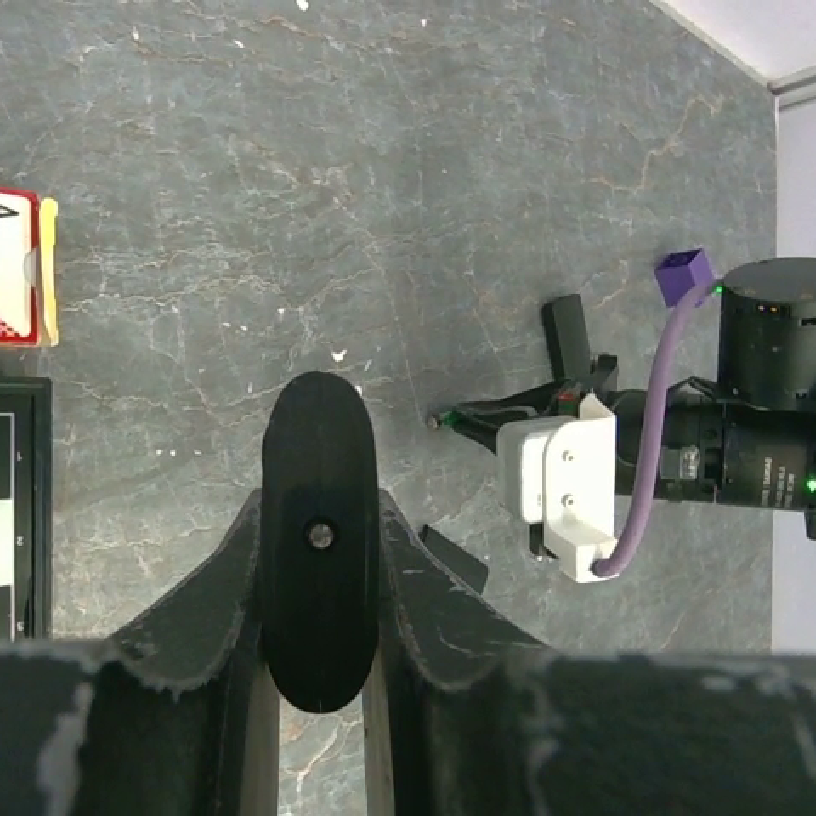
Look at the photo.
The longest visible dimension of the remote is 0.05 metres.
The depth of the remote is 0.09 metres.
